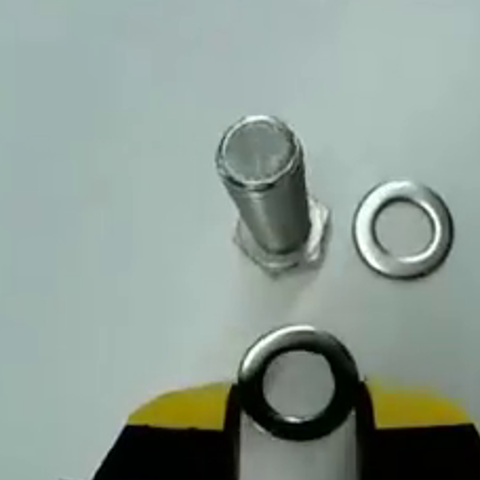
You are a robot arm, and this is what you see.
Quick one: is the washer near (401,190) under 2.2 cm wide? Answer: No.
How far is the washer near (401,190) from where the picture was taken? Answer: 16.8 cm.
